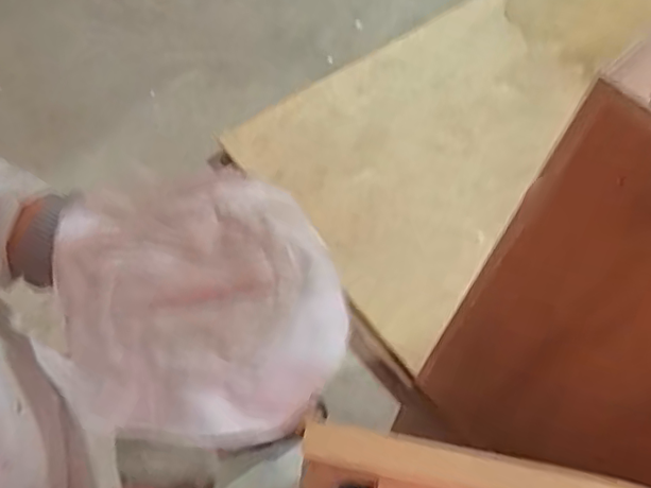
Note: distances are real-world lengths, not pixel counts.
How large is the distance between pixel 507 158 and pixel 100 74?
45.10 inches

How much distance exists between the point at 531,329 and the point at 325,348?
634 millimetres

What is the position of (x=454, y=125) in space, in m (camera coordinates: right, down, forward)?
(0.338, -0.315, 1.728)

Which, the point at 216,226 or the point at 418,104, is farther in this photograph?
the point at 418,104

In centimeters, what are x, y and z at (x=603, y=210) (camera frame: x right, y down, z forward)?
(29.3, -3.6, 70.3)

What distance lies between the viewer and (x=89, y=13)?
1827 mm

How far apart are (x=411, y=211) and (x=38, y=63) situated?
1126mm

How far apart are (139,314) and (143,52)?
5.321 feet

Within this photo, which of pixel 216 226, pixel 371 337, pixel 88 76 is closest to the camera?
pixel 216 226

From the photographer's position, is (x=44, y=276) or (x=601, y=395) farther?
(x=601, y=395)

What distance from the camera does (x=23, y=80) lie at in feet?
5.725

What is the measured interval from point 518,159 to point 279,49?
2.368 feet

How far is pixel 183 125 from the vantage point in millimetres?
1775

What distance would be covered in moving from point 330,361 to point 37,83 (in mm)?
1707

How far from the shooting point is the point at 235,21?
1.863 meters

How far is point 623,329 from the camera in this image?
782mm

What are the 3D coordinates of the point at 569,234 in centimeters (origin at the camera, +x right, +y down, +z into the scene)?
(28.4, -1.1, 77.4)

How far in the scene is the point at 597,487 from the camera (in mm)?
376

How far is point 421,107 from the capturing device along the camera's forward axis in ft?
5.770

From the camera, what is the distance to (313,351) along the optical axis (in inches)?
14.16

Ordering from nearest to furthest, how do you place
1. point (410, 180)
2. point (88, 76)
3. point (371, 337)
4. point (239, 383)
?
1. point (239, 383)
2. point (371, 337)
3. point (410, 180)
4. point (88, 76)

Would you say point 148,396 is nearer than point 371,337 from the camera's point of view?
Yes

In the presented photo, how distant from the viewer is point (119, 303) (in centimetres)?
37.8
